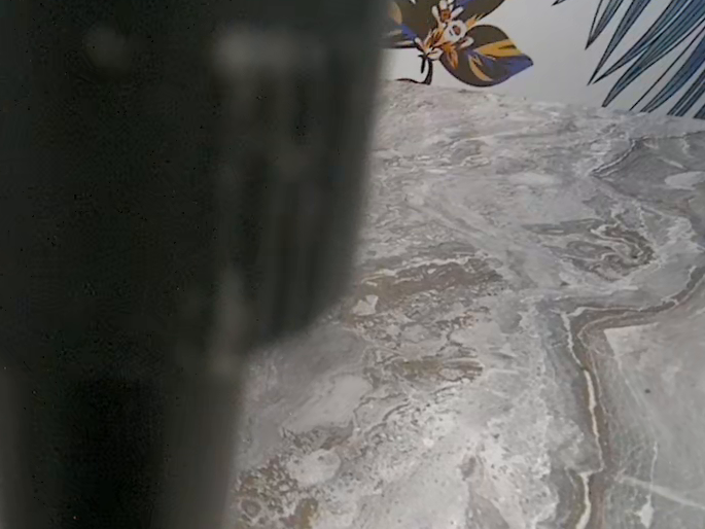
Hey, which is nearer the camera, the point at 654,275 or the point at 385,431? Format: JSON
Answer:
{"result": "point at 385,431"}
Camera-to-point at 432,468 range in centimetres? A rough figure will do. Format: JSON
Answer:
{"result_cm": 22}
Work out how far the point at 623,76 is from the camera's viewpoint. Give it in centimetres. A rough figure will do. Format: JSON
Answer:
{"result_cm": 56}
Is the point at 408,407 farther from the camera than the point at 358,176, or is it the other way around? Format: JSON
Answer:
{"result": "point at 408,407"}
